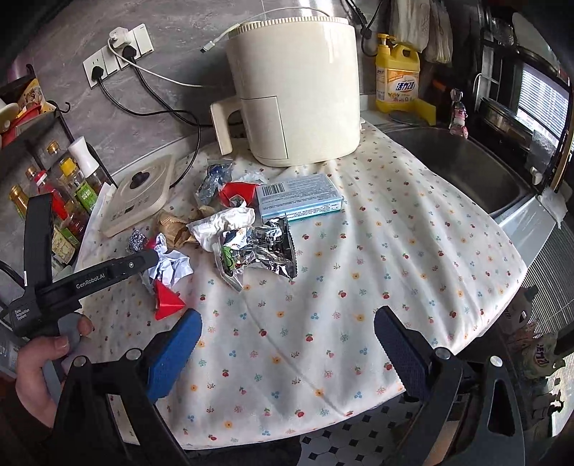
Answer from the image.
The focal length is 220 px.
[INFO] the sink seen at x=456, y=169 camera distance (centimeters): 46.5
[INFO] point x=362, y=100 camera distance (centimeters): 50.5
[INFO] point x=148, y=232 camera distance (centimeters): 31.5
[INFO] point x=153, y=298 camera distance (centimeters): 24.6
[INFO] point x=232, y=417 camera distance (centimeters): 15.2
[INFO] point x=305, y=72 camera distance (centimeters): 23.0
